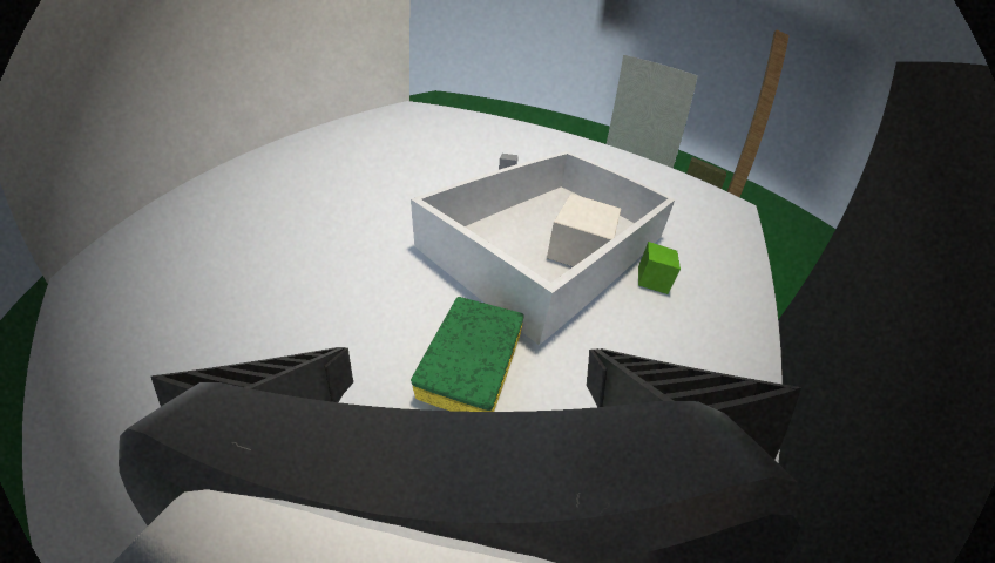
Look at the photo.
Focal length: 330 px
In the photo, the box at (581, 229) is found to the right of the gripper.
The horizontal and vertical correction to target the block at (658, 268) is 171 millimetres to the right and 13 millimetres up.
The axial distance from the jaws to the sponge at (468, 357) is 97 millimetres.
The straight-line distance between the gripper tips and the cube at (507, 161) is 442 millimetres.
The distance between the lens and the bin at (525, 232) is 381 millimetres.
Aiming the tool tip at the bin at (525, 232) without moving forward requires 42 millimetres to the right and 43 millimetres up.
